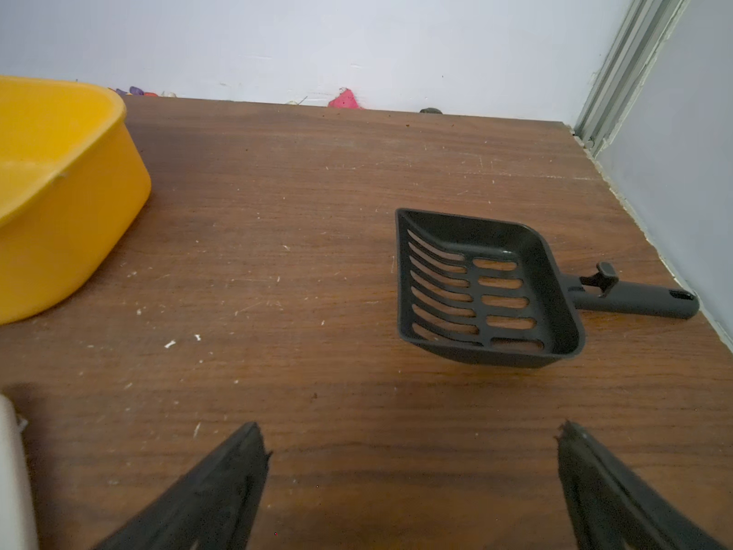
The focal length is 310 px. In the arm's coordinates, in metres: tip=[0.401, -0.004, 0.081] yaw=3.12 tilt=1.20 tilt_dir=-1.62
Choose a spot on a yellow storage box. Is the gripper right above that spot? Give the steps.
Yellow storage box: pixel (58, 184)
Spot straight below the gripper: (395, 489)
Gap right in the image ≈ -0.186 m
Gap up in the image ≈ 0.113 m
Image right, in the arm's axes = (cos(yaw), sin(yaw)) = (cos(3.12), sin(3.12)) = (-1.000, 0.022)
Image up, in the arm's axes = (-sin(yaw), cos(yaw)) = (-0.022, -1.000)
Move = gap right × image right + gap up × image up = -0.186 × (-1.000, 0.022) + 0.113 × (-0.022, -1.000) = (0.184, -0.117) m
New position = tip + move = (0.401, -0.004) + (0.184, -0.117) = (0.585, -0.121) m
Length of the move = √(0.184² + (-0.117)²) = 0.218 m
Lined up (within 0.02 m)? 0.218 ≥ 0.02, so no
